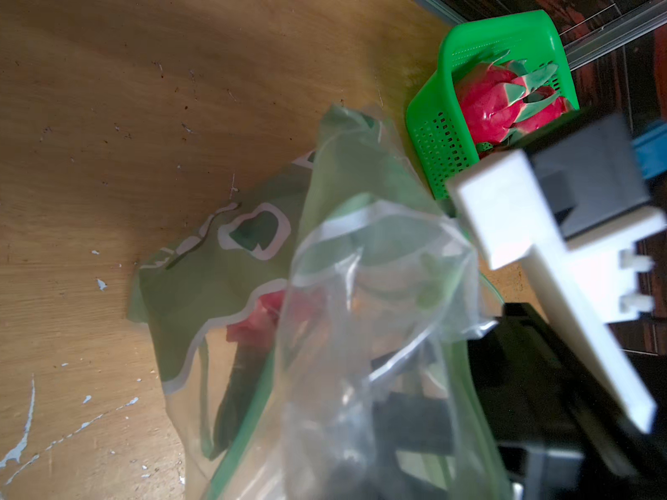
1. Depth of the spot at pixel <26, 333> from the viewer? Reply in plain English.
Approximately 7.5in.
2. Depth reading at the spot at pixel <528, 146>? Reply in plain English.
The depth is 3.0in.
3. Given the spot at pixel <155, 84> and the spot at pixel <101, 413>, return the one closer to the camera. Reply in plain English.
The spot at pixel <101, 413> is nearer the lens.
